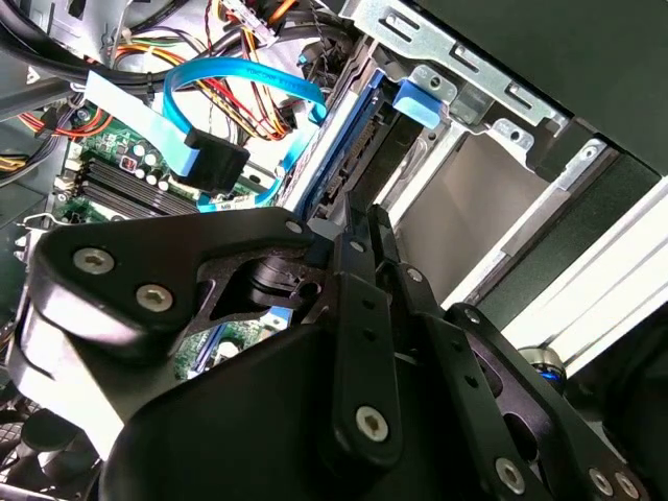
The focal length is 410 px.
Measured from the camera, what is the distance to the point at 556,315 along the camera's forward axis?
0.395 metres

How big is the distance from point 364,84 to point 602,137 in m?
0.084

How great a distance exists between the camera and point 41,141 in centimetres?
30.4

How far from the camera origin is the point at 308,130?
22.3cm

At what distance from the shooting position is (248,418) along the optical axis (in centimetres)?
6.4

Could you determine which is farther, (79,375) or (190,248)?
(190,248)

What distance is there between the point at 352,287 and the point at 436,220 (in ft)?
0.633

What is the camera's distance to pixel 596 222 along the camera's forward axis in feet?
0.490

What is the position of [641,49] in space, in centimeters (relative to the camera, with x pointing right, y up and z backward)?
(9.1, 5.9, -12.1)

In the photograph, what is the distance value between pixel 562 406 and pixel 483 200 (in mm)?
146

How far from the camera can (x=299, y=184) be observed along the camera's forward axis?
6.79 inches

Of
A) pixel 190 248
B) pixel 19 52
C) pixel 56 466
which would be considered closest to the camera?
pixel 190 248

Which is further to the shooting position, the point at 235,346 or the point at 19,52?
the point at 235,346

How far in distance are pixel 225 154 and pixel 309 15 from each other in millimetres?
140

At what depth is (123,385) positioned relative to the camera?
65 mm

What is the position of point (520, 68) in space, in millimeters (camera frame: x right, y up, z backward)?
(57, 55, -124)

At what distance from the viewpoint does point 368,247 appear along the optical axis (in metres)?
0.124

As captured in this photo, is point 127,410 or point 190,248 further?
point 190,248

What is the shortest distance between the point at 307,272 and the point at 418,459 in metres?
0.056

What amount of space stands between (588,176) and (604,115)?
0.074 feet

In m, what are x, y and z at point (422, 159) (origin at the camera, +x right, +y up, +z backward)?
(0.035, 0.035, -0.162)

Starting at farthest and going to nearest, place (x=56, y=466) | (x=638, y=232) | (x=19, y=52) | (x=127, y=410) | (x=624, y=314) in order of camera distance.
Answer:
1. (x=624, y=314)
2. (x=638, y=232)
3. (x=56, y=466)
4. (x=19, y=52)
5. (x=127, y=410)

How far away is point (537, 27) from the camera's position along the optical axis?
4.67 inches
